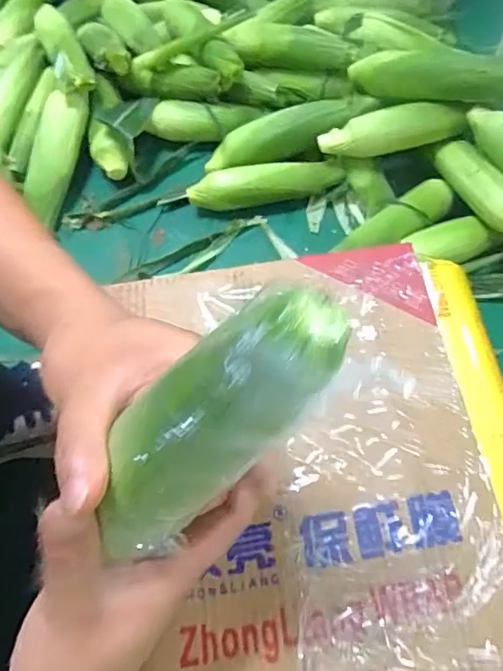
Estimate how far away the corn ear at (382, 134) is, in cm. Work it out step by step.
Edge pixels: (318, 147), (465, 112)
Real size ≈ 20.1 cm
Size in pixels = √((465 - 318)² + (147 - 112)²) = 151 px
Focal length ≈ 500 px
Distance from the camera = focal length × real size / size in pixels = 500 × 20.1 / 151 = 66.6 cm
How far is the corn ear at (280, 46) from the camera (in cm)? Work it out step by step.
Edge pixels: (220, 36), (354, 46)
Real size ≈ 19.9 cm
Size in pixels = √((354 - 220)² + (46 - 36)²) = 134 px
Distance from the camera = focal length × real size / size in pixels = 500 × 19.9 / 134 = 74.3 cm
